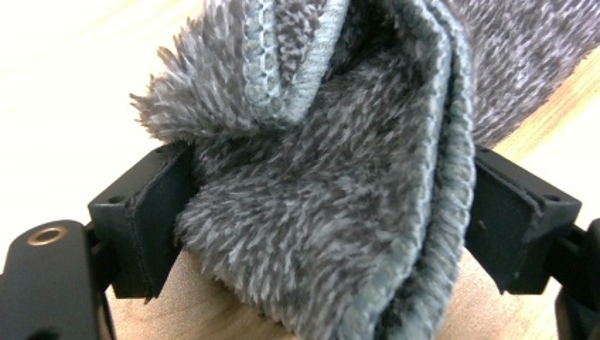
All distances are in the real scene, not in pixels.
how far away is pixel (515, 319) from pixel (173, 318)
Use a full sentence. A string stretched from pixel (173, 318) to pixel (515, 319) would measure 10.4 centimeters.
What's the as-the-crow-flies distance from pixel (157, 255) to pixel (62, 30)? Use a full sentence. The 3D distance between pixel (157, 255) and pixel (62, 30) comes to 12.5 centimeters.
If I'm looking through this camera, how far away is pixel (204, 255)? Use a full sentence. The camera sees pixel (204, 255) at a depth of 6.8 centimeters.
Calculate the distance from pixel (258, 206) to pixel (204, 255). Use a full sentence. Taking depth into account, pixel (258, 206) and pixel (204, 255) are 1.6 centimeters apart.
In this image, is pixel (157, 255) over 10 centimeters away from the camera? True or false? False.
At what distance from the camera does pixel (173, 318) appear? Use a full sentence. Pixel (173, 318) has a depth from the camera of 9.4 centimeters.
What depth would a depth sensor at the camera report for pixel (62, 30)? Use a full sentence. Measured from the camera, pixel (62, 30) is 13.2 centimeters away.
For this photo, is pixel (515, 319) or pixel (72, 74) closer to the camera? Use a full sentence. Looking at pixel (515, 319) and pixel (72, 74), the camera sits closer to pixel (515, 319).
